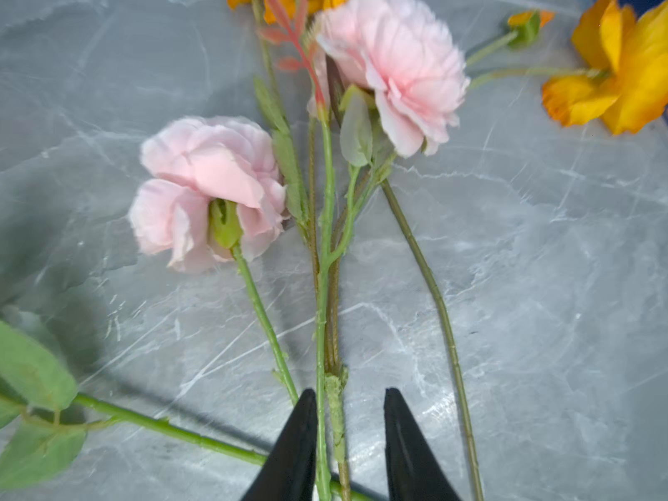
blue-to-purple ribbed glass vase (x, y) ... Not visible
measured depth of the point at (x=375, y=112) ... 12.1 centimeters
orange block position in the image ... No orange block in this image
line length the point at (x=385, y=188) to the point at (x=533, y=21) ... 12.6 centimeters
